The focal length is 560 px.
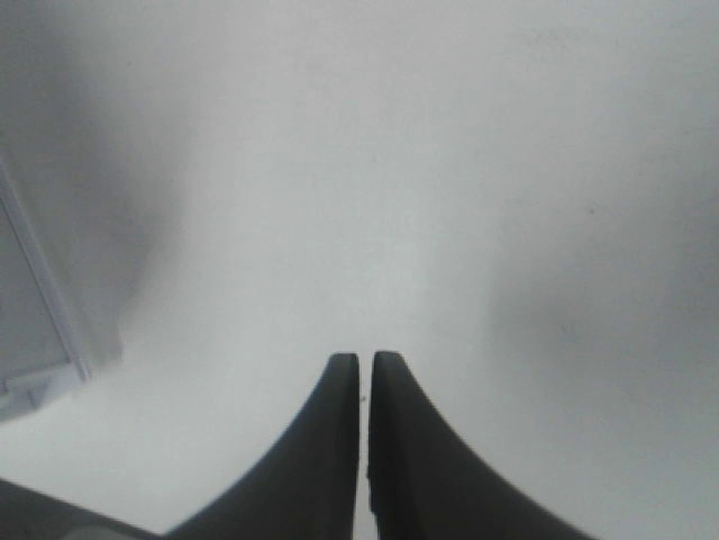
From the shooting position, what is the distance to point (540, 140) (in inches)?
7.69

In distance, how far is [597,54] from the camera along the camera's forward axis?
190 mm

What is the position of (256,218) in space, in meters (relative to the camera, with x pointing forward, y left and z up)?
(0.230, 0.042, 0.012)

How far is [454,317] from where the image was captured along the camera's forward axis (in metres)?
0.206

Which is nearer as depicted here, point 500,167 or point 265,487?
point 265,487

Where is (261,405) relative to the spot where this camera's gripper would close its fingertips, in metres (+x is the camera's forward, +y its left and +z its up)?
(0.109, 0.040, -0.033)

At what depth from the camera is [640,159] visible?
0.186 m

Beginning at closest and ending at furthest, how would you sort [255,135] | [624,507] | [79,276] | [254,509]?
[254,509]
[624,507]
[255,135]
[79,276]

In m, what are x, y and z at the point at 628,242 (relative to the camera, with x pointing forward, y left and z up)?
(0.187, -0.089, 0.002)

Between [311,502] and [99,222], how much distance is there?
0.736 feet

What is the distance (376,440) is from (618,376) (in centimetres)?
12.2

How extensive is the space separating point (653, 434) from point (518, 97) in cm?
12.2

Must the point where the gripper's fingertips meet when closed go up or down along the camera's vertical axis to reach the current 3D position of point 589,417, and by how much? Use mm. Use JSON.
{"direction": "down", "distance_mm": 26}

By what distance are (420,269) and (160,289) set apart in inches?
4.56

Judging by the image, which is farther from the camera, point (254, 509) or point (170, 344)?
point (170, 344)

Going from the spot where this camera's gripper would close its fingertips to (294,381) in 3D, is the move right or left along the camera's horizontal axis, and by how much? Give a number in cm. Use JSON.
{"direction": "left", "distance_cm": 2.6}

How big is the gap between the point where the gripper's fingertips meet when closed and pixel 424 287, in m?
0.093

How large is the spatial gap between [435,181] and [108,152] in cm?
14.8

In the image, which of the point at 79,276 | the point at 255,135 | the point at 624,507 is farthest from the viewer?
the point at 79,276

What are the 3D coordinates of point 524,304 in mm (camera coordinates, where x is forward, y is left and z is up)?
(198, -58, -20)

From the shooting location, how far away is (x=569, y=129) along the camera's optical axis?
192mm

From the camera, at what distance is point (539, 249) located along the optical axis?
19.6cm

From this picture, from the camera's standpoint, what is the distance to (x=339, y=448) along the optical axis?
3.18 inches

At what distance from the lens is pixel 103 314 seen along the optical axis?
256 mm

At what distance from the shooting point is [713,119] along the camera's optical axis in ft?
0.588

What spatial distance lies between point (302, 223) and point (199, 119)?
6.4 centimetres

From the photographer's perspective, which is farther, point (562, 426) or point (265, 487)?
point (562, 426)
